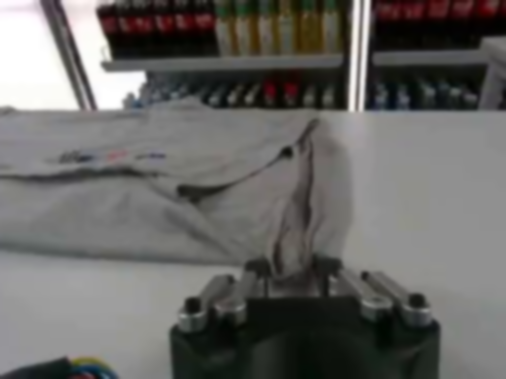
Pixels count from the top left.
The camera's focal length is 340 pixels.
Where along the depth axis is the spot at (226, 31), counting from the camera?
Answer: approx. 117.6 centimetres
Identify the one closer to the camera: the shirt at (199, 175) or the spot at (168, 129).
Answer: the shirt at (199, 175)
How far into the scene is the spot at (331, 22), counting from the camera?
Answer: approx. 108.1 centimetres
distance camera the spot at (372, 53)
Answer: approx. 101.5 centimetres
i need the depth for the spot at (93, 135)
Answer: approx. 48.3 centimetres
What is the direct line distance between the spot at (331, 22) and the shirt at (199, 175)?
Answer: approx. 95.5 centimetres
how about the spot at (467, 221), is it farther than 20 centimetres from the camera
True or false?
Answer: true
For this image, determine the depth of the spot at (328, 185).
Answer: approx. 31.3 centimetres
